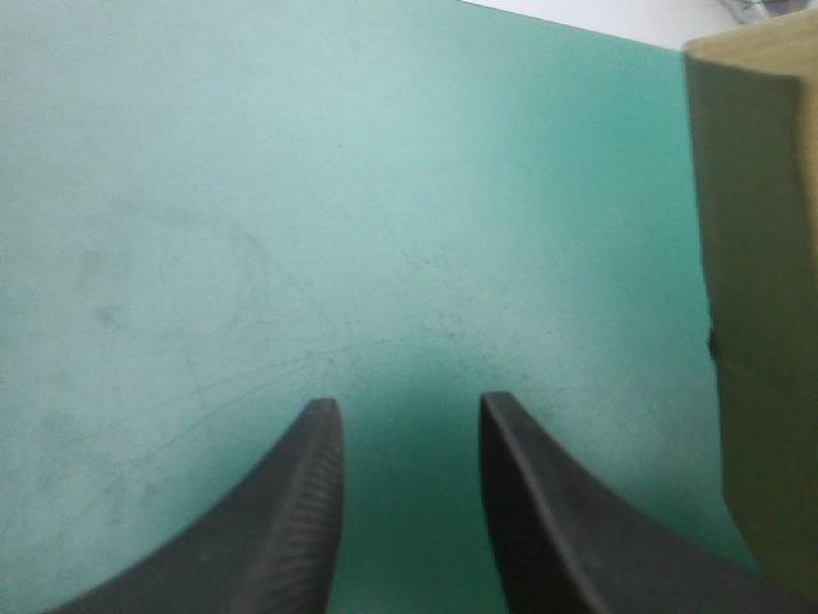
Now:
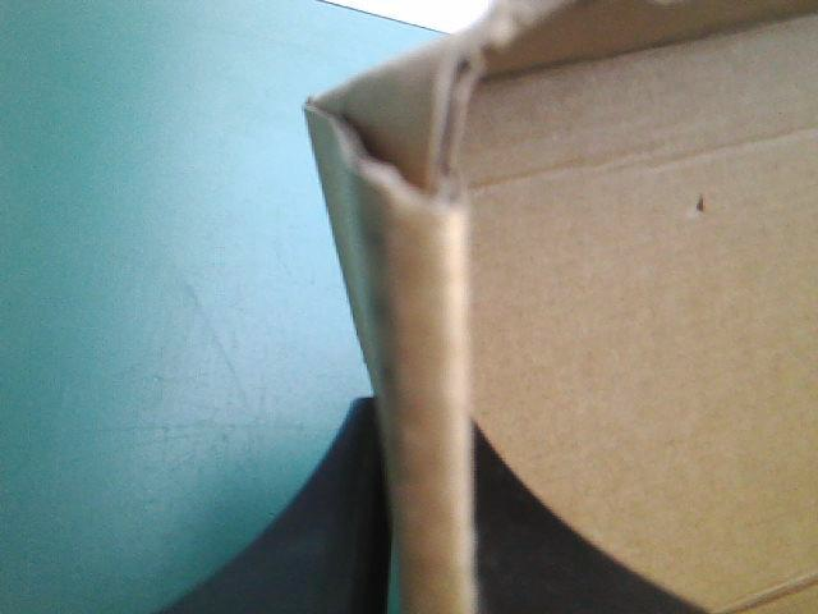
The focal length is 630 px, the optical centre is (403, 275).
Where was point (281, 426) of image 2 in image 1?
[398, 341]
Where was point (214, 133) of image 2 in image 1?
[247, 90]
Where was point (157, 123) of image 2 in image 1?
[196, 84]
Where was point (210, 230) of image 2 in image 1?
[280, 182]
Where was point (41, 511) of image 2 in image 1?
[246, 450]
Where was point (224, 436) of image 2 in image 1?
[360, 358]
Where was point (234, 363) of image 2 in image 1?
[344, 296]
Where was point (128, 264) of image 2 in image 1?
[226, 221]
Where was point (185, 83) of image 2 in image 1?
[203, 43]
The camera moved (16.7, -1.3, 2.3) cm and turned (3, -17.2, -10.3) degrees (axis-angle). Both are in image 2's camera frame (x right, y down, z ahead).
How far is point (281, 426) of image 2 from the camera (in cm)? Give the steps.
Same point in image 1: (398, 341)
Lens distortion: small
Corrected for the turn = (398, 341) rotated by (-3, 17.2, 10.3) degrees = (576, 394)
Shift in x = 576 − 281 = 295 px
Pixels from centre = 576 − 403 = 173 px
Depth = (focal length × move right − pixels from centre × move ahead) ÷ shift = (630 × 16.7 − 173 × 2.3) ÷ 295 = (10521 − 397.9) ÷ 295 = 10123.1 ÷ 295 = 34.3 cm
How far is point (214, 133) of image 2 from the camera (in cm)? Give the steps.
Same point in image 1: (247, 90)
Lens distortion: small
Corrected for the turn = (247, 90) rotated by (-3, 17.2, 10.3) degrees = (470, 121)
Shift in x = 470 − 214 = 256 px
Pixels from centre = 470 − 403 = 67 px
Depth = (focal length × move right − pixels from centre × move ahead) ÷ shift = (630 × 16.7 − 67 × 2.3) ÷ 256 = (10521 − 154.1) ÷ 256 = 10366.9 ÷ 256 = 40.5 cm
